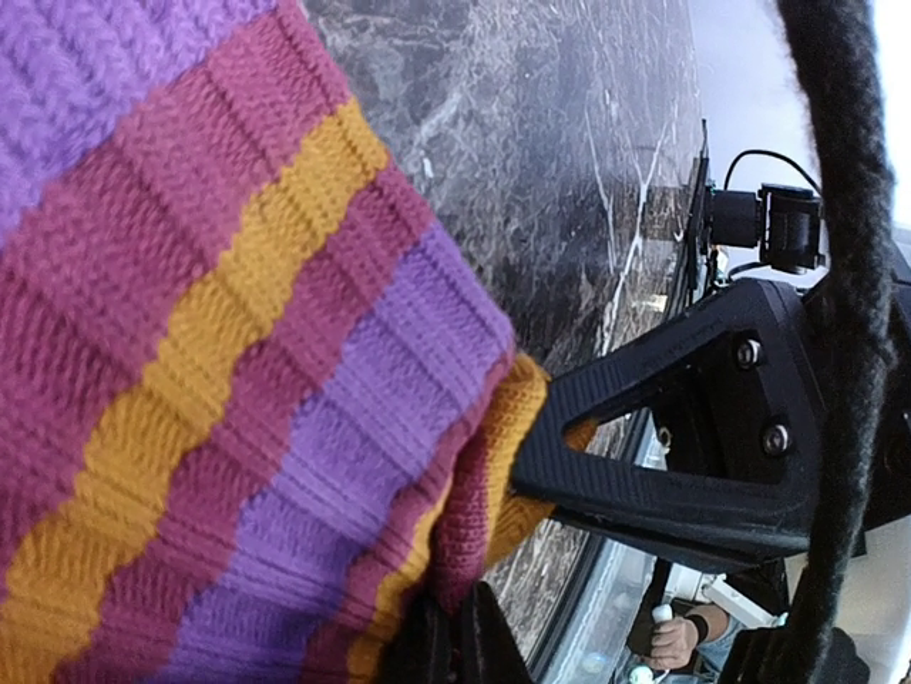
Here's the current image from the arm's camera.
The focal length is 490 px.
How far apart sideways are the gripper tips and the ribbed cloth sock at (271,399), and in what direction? 2.2 centimeters to the left
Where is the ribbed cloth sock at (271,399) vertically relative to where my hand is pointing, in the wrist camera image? 5.7 centimeters up
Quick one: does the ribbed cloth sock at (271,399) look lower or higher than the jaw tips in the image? higher
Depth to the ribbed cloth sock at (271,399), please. 5.3 centimeters
